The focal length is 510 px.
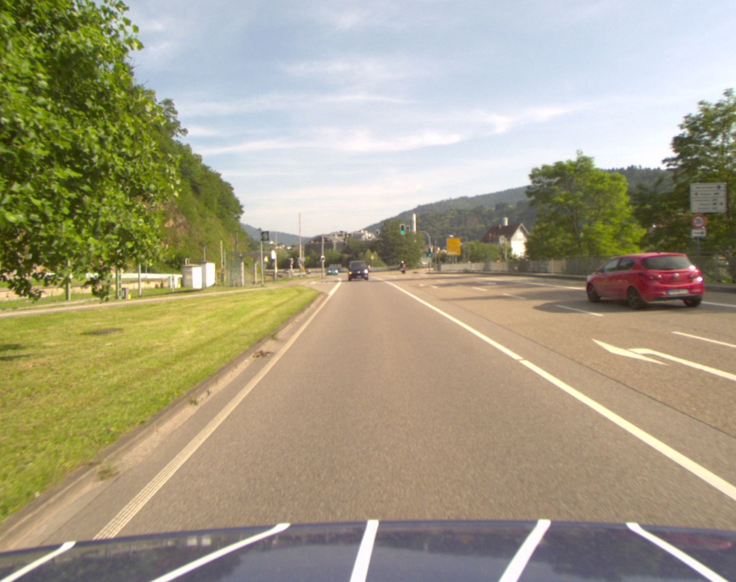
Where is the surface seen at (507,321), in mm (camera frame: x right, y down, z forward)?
(3604, 771, 13039)

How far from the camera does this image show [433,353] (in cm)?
929

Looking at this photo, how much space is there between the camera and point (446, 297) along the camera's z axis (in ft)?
71.1

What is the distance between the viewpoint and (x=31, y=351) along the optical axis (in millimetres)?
11176

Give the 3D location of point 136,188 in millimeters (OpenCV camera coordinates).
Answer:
(-4031, -1802, 8804)

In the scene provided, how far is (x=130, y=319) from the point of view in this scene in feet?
55.2

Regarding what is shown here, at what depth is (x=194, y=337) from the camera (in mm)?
12591

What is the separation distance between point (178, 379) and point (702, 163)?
102ft

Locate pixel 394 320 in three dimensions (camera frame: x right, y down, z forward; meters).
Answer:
(0.78, 0.82, 14.54)

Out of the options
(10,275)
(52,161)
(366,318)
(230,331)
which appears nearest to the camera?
(52,161)

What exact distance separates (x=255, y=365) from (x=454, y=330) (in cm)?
508

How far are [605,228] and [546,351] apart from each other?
108 feet

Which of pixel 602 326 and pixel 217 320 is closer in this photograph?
pixel 602 326

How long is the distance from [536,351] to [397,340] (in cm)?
306

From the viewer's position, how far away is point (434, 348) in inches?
385

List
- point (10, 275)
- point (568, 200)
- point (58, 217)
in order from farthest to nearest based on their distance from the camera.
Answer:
point (568, 200)
point (10, 275)
point (58, 217)

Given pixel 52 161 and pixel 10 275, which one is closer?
pixel 52 161

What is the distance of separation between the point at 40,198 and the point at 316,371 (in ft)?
14.6

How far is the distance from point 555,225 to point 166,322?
37270 millimetres

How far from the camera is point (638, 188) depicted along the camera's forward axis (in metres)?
30.8

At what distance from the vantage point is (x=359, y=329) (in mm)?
12821

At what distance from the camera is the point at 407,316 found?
15491 millimetres

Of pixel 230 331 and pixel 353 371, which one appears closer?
pixel 353 371
